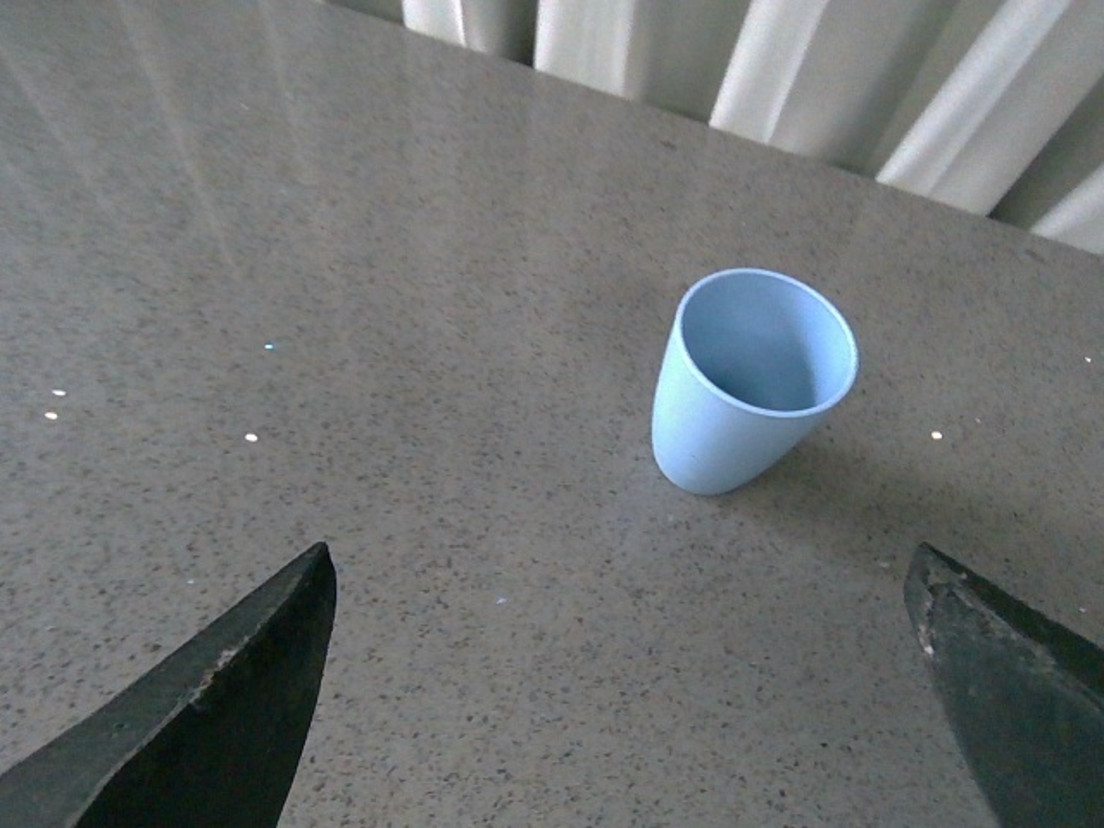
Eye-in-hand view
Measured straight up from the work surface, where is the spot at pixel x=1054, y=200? Its height is 2.2 cm.
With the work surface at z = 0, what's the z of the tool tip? The drop is 21.6 cm.
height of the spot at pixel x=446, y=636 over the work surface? It's 0.0 cm up.
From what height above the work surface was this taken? The camera is at 31.2 cm.
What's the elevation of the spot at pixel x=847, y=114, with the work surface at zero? It's 3.5 cm up.
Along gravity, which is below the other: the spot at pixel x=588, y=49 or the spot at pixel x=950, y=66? The spot at pixel x=588, y=49 is lower.
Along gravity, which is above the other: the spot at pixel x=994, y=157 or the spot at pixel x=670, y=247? The spot at pixel x=994, y=157 is higher.
